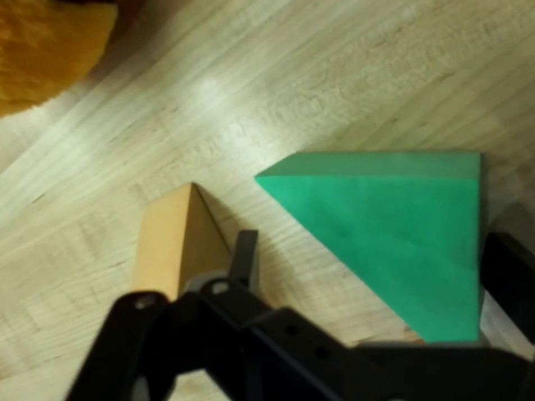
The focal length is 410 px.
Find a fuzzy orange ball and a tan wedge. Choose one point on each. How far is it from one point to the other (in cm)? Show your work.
Fuzzy orange ball: pixel (11, 54), depth ≈ 13.8 cm
Tan wedge: pixel (178, 239), depth ≈ 18.3 cm
Offset across the image ≈ 7.9 cm
Depth offset = 18.3 − 13.8 = 4.5 cm
Straight-line distance = √(offset across the image² + depth offset²) = √(7.9² + 4.5²) = 9.1 cm
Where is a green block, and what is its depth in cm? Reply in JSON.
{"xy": [403, 239], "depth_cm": 13.5}
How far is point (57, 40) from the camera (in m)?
0.14
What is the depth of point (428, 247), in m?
0.13
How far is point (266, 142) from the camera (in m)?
0.18
